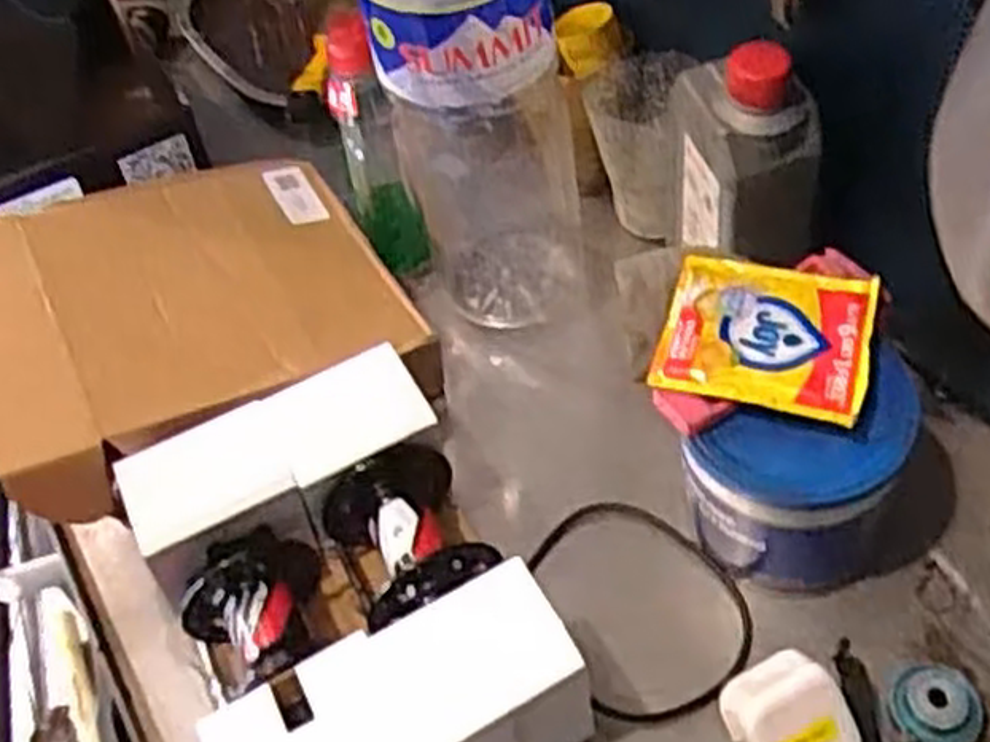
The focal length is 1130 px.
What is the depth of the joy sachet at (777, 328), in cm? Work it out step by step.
Edges: (656, 343), (872, 341)
Actual size ≈ 9.9 cm
Apparent size = √((872 - 656)² + (343 - 341)²) = 216 px
Depth = focal length · actual size / apparent size = 1130 · 9.9 / 216 = 51.8 cm
